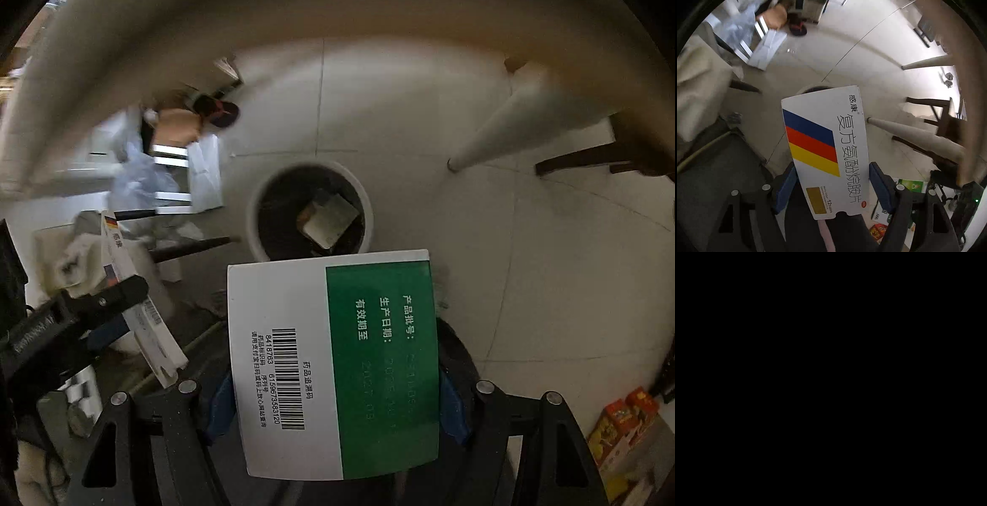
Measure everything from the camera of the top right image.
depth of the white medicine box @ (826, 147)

0.102 meters.

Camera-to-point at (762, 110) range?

0.580 meters.

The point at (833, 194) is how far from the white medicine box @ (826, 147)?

0.053 meters.

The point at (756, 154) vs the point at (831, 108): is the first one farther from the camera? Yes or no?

Yes.

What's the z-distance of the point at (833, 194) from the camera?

0.113 meters.

